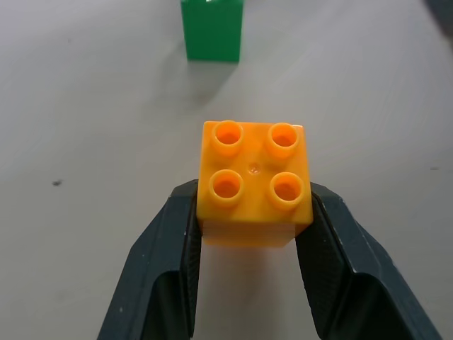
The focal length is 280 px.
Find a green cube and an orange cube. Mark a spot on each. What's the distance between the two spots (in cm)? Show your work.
Green cube: pixel (211, 27), depth ~ 15.8 cm
Orange cube: pixel (255, 185), depth ~ 8.0 cm
Offset across the image ~ 8.7 cm
Depth offset = 15.8 - 8.0 = 7.8 cm
Straight-line distance = sqrt(offset across the image**2 + depth offset**2) = sqrt(8.7**2 + 7.8**2) = 11.7 cm
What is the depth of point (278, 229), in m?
0.08
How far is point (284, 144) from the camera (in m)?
0.09
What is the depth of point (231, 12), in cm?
14.9
